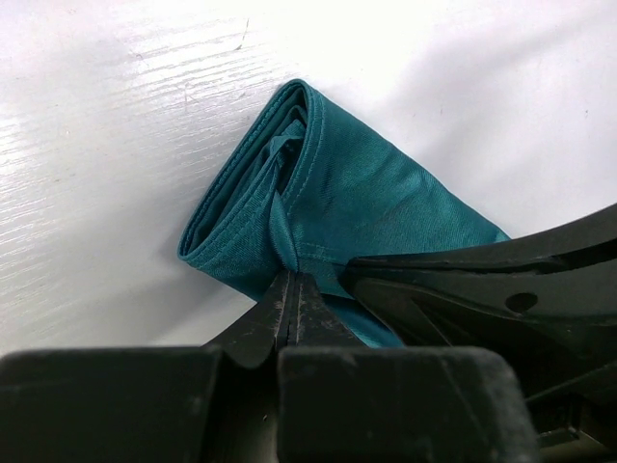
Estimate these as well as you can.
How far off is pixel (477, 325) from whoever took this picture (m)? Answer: 0.127 m
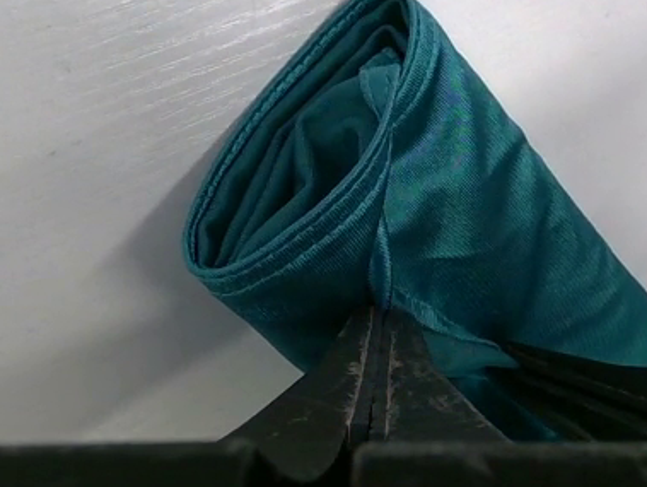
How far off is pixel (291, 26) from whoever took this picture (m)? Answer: 0.151 m
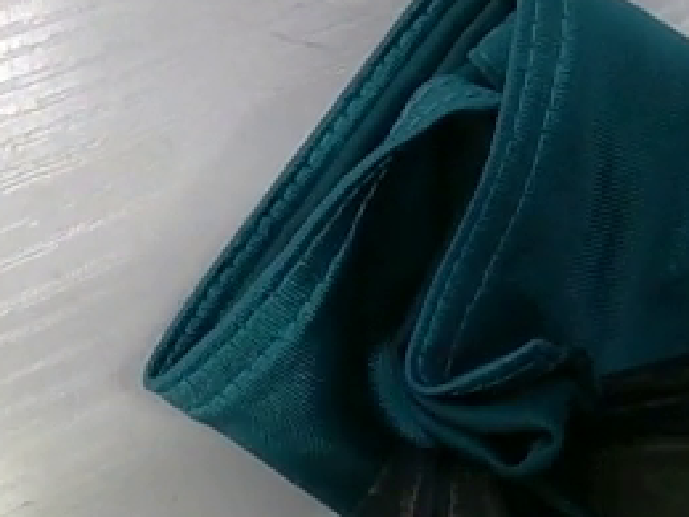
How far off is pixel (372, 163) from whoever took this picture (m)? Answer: 0.142 m
